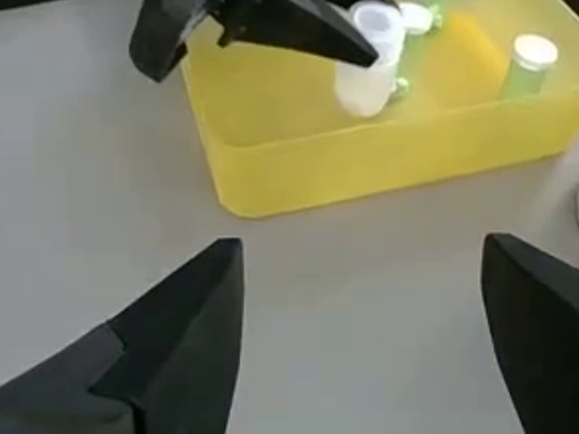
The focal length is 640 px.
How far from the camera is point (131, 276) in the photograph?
0.344 m

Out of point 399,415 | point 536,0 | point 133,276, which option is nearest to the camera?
point 399,415

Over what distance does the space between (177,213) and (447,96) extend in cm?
20.5

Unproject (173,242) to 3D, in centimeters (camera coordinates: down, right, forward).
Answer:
(1.3, -6.3, 35.7)

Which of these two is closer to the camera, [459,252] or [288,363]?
[288,363]

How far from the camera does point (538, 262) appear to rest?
0.095m

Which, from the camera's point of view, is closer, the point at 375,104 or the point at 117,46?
the point at 375,104

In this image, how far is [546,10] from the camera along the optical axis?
420 millimetres

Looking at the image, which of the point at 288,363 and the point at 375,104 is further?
the point at 375,104

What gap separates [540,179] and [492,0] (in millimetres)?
157

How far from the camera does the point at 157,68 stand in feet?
0.933

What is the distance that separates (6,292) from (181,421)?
0.293 metres

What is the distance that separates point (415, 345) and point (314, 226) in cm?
8.7

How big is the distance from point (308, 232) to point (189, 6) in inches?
5.95

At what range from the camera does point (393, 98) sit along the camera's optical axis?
43.6cm

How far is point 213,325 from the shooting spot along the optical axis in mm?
82

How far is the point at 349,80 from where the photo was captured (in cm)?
36.3

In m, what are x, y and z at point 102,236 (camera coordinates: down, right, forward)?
(0.010, -0.101, 0.358)

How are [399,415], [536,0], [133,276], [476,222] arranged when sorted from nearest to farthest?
[399,415], [133,276], [476,222], [536,0]

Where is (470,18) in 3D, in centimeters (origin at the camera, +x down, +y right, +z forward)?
(-15.7, 14.4, 49.5)

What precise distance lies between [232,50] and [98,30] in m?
0.100

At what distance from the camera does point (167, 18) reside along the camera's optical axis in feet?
0.852

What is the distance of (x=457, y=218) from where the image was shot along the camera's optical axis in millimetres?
377
